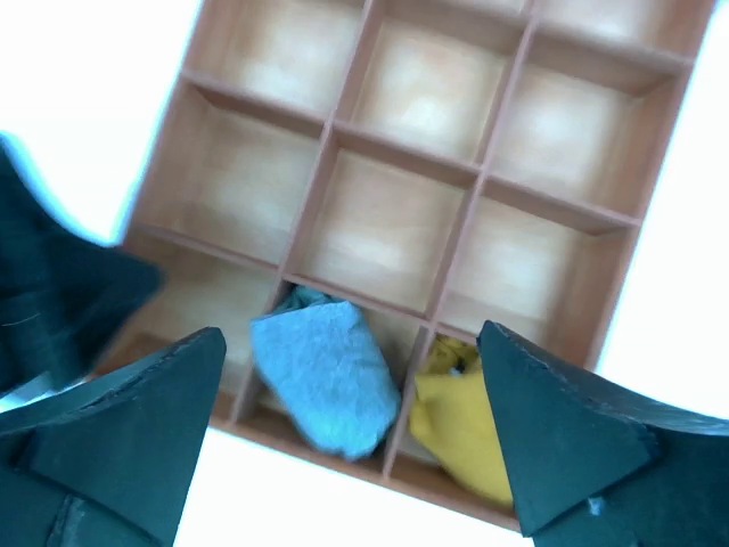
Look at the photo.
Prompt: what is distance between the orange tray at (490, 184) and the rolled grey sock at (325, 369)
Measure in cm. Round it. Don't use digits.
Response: thirteen centimetres

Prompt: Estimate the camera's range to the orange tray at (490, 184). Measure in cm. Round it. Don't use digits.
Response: twenty-five centimetres

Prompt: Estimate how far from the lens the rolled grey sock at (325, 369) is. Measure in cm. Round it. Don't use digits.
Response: twenty-three centimetres

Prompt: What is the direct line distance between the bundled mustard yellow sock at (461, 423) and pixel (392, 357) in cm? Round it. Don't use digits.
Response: seven centimetres

